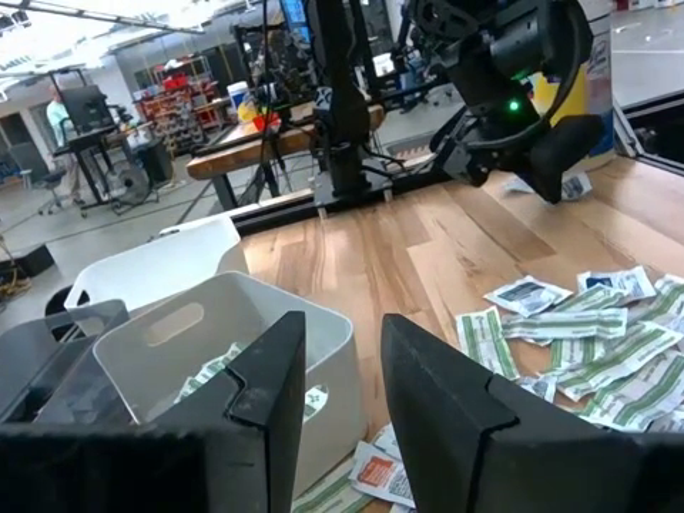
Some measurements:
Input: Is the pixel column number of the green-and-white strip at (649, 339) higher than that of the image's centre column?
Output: yes
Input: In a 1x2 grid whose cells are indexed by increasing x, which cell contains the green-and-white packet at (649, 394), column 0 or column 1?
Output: column 1
